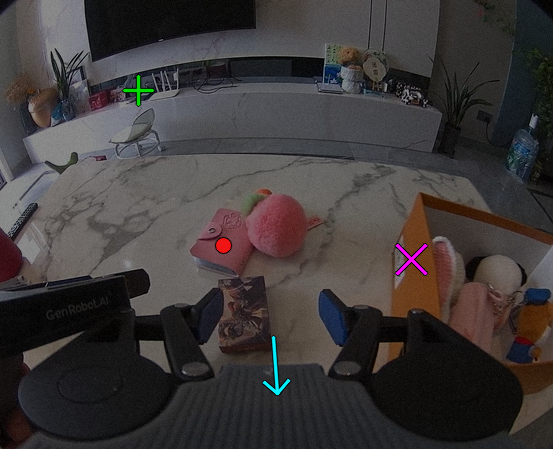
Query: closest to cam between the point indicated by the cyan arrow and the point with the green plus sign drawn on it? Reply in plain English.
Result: The point indicated by the cyan arrow is nearer.
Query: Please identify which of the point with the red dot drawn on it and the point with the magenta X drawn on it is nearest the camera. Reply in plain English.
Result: The point with the magenta X drawn on it is in front.
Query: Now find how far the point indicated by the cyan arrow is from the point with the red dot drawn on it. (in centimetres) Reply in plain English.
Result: The distance is about 30.1 centimetres.
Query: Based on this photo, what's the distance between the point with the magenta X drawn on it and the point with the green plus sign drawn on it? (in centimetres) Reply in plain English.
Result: I'd say 194.1 centimetres.
